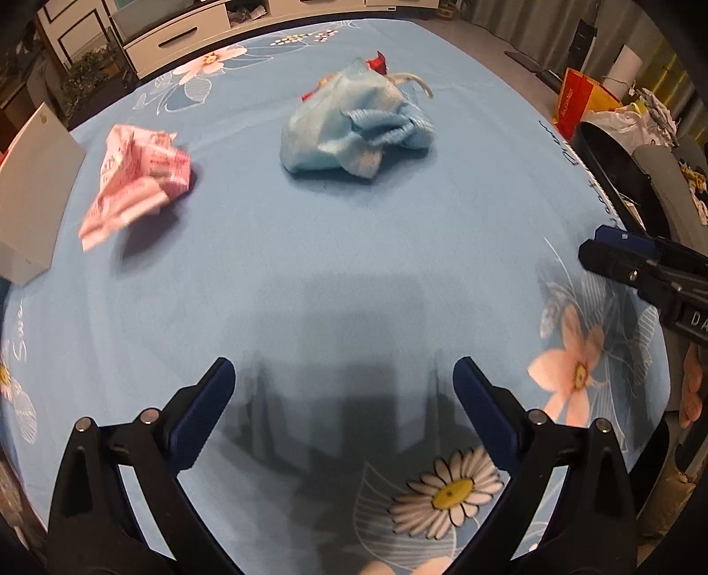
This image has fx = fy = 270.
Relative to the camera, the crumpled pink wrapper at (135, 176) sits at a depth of 14.1 cm.
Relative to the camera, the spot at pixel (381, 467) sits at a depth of 12.0 cm.
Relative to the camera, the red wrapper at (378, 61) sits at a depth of 16.7 cm.
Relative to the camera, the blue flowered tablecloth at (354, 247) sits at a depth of 15.9 cm.
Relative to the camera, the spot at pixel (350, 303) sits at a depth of 14.9 cm.
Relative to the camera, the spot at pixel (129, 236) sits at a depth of 16.6 cm.
